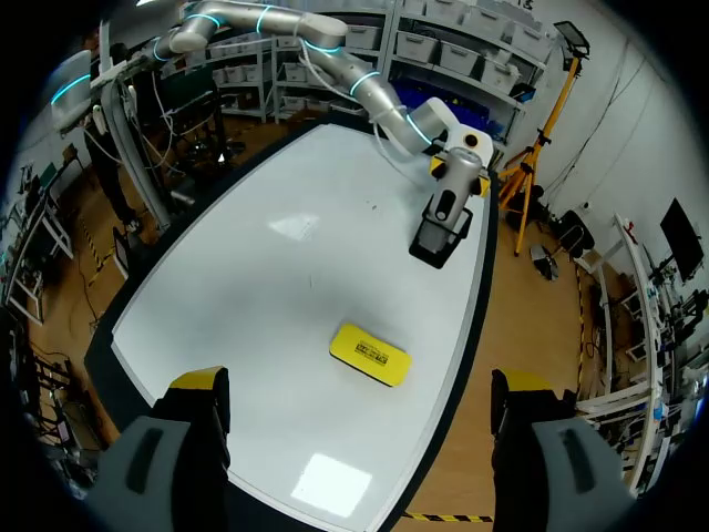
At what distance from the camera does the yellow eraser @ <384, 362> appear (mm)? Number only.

296

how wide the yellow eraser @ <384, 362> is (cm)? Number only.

5

